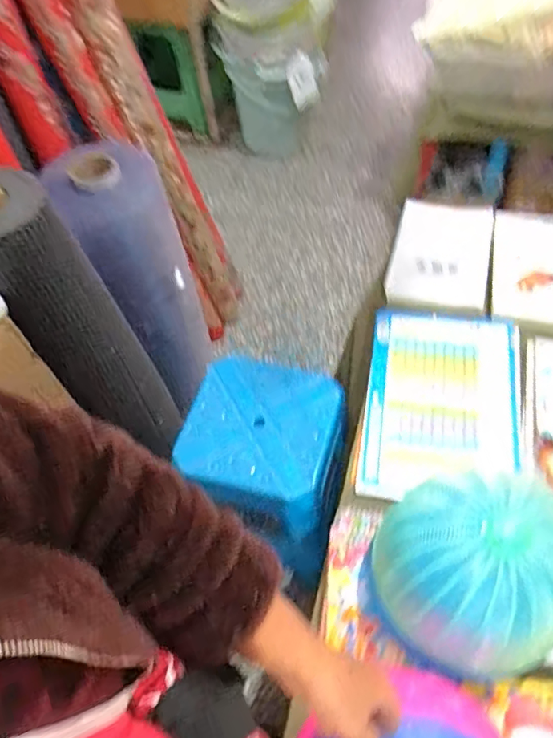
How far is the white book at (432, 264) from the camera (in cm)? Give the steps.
Opposite edges: (442, 204), (432, 310)
True size: about 21.5 cm
Apparent size = sqrt((442 - 432)^2 + (310 - 204)^2) = 106 px
Focal length: about 510 px
Distance from the camera = focal length * true size / apparent size = 510 * 21.5 / 106 = 103.4 cm
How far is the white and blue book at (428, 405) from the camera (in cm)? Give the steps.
Opposite edges: (395, 310), (395, 500)
True size: about 32.9 cm
Apparent size = 500 - 310 = 190 px
Distance from the camera = focal length * true size / apparent size = 510 * 32.9 / 190 = 88.3 cm
